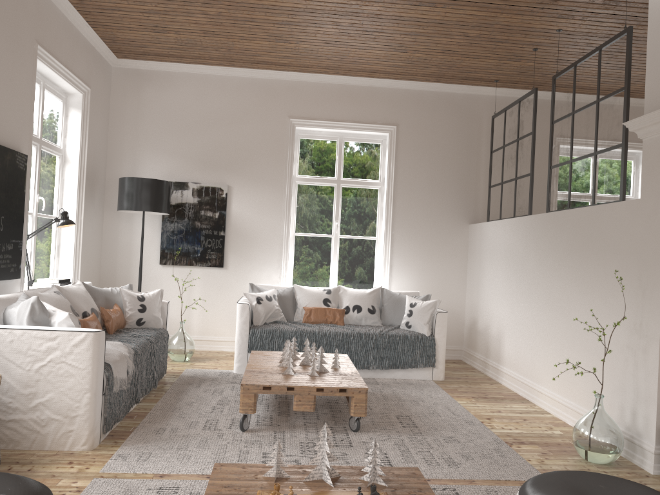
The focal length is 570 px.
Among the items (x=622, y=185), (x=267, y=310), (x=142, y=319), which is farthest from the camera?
(x=267, y=310)

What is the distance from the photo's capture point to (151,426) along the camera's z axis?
3.49 metres

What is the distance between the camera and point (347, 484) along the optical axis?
2.01m

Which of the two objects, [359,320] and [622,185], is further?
[359,320]

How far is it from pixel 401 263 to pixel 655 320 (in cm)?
340

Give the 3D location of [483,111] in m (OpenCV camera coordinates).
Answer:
(1.75, -1.55, 6.52)

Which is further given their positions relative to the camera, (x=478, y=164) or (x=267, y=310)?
(x=478, y=164)

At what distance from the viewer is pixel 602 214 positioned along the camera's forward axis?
377 cm

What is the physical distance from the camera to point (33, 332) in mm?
3011

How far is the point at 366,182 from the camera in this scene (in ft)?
21.6

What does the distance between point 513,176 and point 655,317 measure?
104 inches

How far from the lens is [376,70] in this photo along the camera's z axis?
6083mm

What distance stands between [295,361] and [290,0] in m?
2.80

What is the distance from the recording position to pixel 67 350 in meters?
3.02

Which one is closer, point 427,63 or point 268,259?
point 427,63

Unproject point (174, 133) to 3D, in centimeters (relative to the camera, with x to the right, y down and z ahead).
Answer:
(-170, -125, 623)

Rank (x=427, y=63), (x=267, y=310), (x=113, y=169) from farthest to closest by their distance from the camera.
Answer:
(x=113, y=169) → (x=427, y=63) → (x=267, y=310)

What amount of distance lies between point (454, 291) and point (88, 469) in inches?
179

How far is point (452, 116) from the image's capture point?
6.49 m

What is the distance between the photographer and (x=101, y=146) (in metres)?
5.97

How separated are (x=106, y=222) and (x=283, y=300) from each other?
219cm

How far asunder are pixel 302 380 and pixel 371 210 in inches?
130

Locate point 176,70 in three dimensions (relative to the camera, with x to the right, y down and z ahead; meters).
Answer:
(-1.67, -1.93, 6.23)
